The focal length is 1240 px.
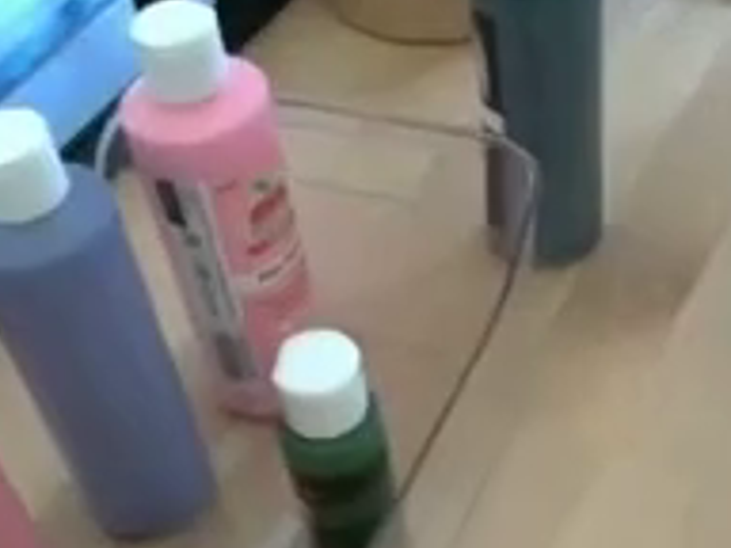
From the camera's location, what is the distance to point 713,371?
0.482m

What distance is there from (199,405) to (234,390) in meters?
0.031

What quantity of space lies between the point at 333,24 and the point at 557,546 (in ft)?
1.215

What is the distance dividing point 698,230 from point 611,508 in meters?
0.158

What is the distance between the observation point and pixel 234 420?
1.625ft

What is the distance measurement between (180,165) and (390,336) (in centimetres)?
14.7

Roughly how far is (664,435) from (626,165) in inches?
6.48

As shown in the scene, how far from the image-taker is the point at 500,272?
21.28 inches

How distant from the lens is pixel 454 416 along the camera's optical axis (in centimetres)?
48.3

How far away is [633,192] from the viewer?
0.567 meters

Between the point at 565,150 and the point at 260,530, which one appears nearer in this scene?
the point at 260,530

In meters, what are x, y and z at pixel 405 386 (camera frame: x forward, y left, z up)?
(0.497, -0.017, -0.046)

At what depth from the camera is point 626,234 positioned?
548mm

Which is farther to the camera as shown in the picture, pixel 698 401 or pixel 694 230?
pixel 694 230

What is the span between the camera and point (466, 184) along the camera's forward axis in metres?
0.588

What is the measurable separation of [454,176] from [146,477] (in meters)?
0.232

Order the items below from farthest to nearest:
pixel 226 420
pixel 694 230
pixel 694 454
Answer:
pixel 694 230
pixel 226 420
pixel 694 454

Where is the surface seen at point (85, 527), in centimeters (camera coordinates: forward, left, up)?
(46.6, 10.6, -9.7)

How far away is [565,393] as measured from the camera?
484mm

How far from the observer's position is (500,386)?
0.490 m

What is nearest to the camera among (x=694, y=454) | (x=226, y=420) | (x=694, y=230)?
(x=694, y=454)

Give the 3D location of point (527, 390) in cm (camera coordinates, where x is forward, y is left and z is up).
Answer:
(48.8, -6.5, -4.7)
